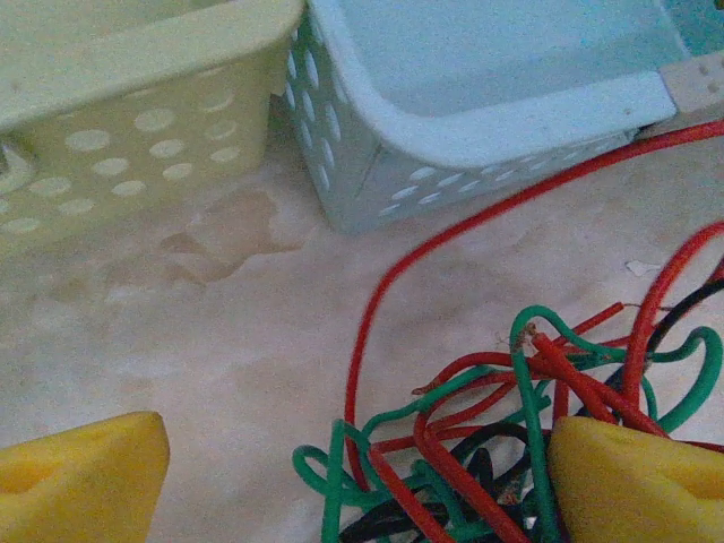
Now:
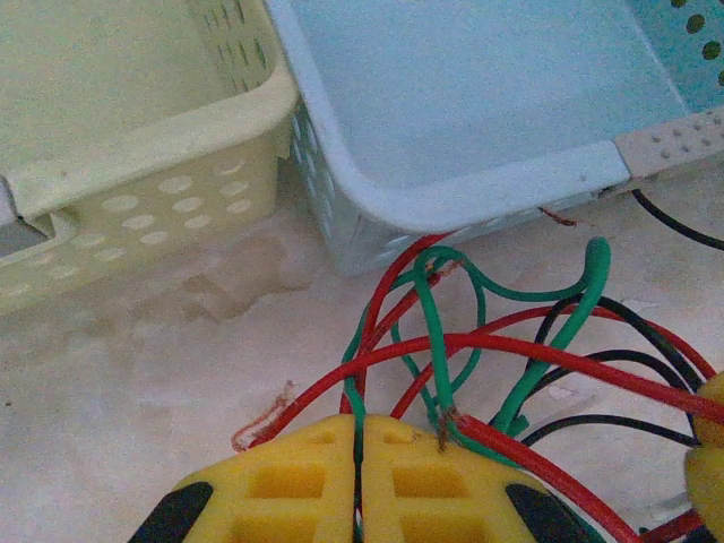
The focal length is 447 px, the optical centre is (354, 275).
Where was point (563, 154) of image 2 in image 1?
[605, 84]
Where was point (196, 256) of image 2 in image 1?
[176, 212]
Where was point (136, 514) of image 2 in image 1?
hidden
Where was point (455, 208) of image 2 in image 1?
[489, 141]
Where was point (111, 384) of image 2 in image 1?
[83, 353]
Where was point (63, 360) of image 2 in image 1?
[27, 327]
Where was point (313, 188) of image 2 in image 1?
[309, 134]
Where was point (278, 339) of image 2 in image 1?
[269, 303]
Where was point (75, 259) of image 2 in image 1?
[36, 211]
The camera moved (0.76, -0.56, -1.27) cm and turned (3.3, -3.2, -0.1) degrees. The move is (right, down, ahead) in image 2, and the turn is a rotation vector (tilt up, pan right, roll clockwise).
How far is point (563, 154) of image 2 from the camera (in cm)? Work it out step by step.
Same point in image 1: (605, 84)
Lens distortion: small
Corrected for the turn = (605, 84) rotated by (-3.3, 3.2, 0.1) degrees = (633, 108)
Disparity in x = 633 - 563 = 70 px
Pixels from centre = 633 - 354 = 279 px
Depth = (focal length * move right - pixels from centre * move ahead) / disparity = (447 * 0.76 - 279 * (-1.27)) / 70 = (339.72 - (-354.33)) / 70 = 694.05 / 70 = 9.9 cm
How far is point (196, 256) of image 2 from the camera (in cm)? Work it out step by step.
Same point in image 1: (176, 212)
Lens distortion: small
Corrected for the turn = (176, 212) rotated by (-3.3, 3.2, 0.1) degrees = (205, 239)
Disparity in y = 239 - 256 = -17 px
Pixels from centre = 239 - 275 = -36 px
Depth = (focal length * move down - pixels from centre * move ahead) / disparity = (447 * (-0.56) - (-36) * (-1.27)) / (-17) = (-250.32 - 45.72) / (-17) = -296.04 / (-17) = 17.4 cm
